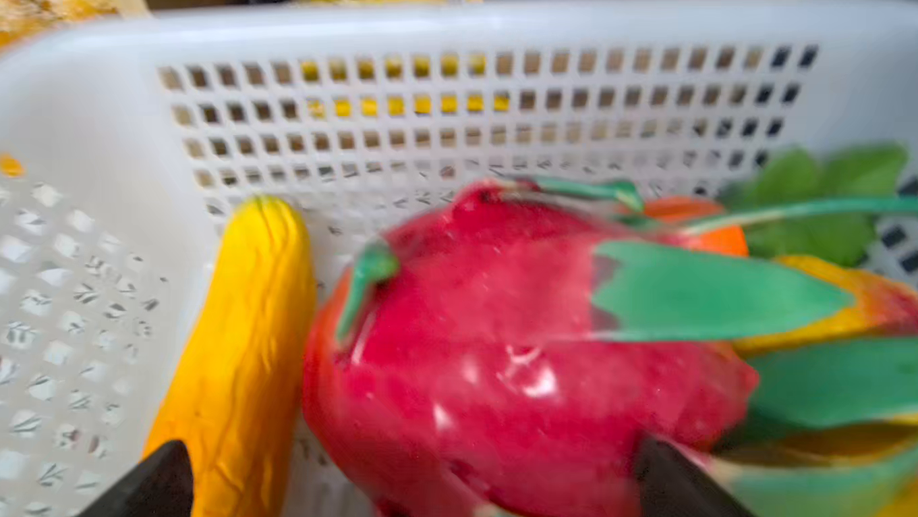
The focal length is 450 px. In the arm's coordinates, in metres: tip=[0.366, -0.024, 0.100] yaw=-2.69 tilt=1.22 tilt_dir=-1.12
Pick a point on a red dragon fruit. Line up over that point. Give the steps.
Red dragon fruit: pixel (494, 360)
Where the gripper would land: (412, 490)
Gap right in the picture ≈ 0.019 m
Gap up in the picture ≈ 0.018 m
Picture right, in the arm's axes = (cos(yaw), sin(yaw)) = (cos(-2.69), sin(-2.69)) = (-0.900, -0.436)
Picture up, in the arm's axes = (-sin(yaw), cos(yaw)) = (0.436, -0.900)
Move = gap right × picture right + gap up × picture up = 0.019 × (-0.900, -0.436) + 0.018 × (0.436, -0.900) = (-0.009, -0.024) m
Target = tip + move = (0.366, -0.024) + (-0.009, -0.024) = (0.357, -0.048) m
Distance to move = √((-0.009)² + (-0.024)²) = 0.026 m
Lined up already (within 0.02 m)? 0.026 ≥ 0.02, so no
